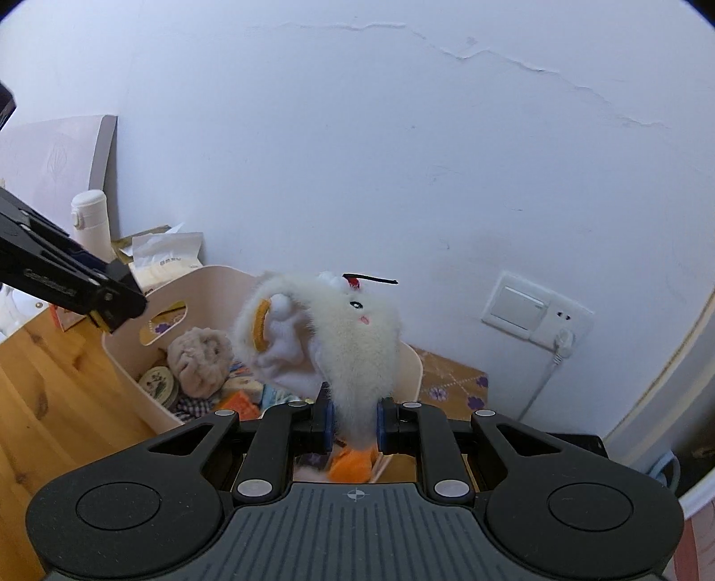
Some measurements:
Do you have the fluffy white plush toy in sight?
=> yes
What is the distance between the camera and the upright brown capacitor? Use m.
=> I don't see an upright brown capacitor.
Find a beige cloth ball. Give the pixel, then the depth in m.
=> (201, 362), 0.305 m
